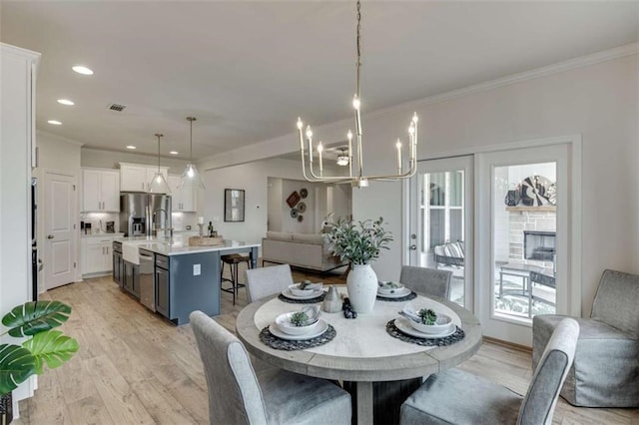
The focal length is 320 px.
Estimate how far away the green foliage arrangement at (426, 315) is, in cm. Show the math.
Edges: (418, 316), (437, 316)
Physical span ≈ 9.4 cm
Apparent span = 437 − 418 = 19 px
Depth = focal length × physical span ÷ apparent span = 320 × 9.4 ÷ 19 = 158.3 cm
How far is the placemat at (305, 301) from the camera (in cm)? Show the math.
Edges: (278, 297), (325, 295)
Physical span ≈ 32.4 cm
Apparent span = √((325 − 278)² + (297 − 295)²) = 47 px
Depth = focal length × physical span ÷ apparent span = 320 × 32.4 ÷ 47 = 220.6 cm
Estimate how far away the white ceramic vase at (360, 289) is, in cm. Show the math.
Edges: (361, 264), (364, 314)
Physical span ≈ 29.0 cm
Apparent span = √((364 − 361)² + (314 − 264)²) = 50 px
Depth = focal length × physical span ÷ apparent span = 320 × 29.0 ÷ 50 = 185.6 cm
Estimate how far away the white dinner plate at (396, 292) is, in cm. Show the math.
Edges: (377, 293), (411, 292)
Physical span ≈ 23.8 cm
Apparent span = √((411 − 377)² + (293 − 292)²) = 34 px
Depth = focal length × physical span ÷ apparent span = 320 × 23.8 ÷ 34 = 224.0 cm
